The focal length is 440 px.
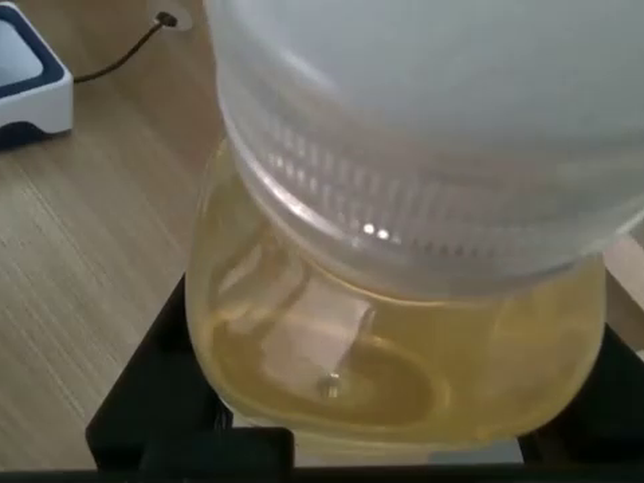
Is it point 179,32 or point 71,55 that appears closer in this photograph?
point 71,55

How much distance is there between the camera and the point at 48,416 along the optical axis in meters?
0.310

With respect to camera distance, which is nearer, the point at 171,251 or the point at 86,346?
the point at 86,346

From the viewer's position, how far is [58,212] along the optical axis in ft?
1.257

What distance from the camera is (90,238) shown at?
0.387 metres

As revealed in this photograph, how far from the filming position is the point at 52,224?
37.6 centimetres

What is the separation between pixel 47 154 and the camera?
15.89 inches

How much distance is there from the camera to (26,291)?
34.0cm

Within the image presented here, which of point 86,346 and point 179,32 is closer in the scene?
point 86,346

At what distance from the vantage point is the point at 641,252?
287 millimetres

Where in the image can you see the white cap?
[428,108]

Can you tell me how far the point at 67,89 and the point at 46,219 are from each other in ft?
0.368

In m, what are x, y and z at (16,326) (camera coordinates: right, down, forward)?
(-0.228, 0.064, 0.326)

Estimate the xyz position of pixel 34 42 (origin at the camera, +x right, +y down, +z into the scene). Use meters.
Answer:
(-0.249, -0.173, 0.377)

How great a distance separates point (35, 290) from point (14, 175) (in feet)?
0.364

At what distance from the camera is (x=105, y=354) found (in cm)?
34.8

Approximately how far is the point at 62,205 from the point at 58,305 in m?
0.094

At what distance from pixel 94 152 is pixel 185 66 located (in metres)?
0.190
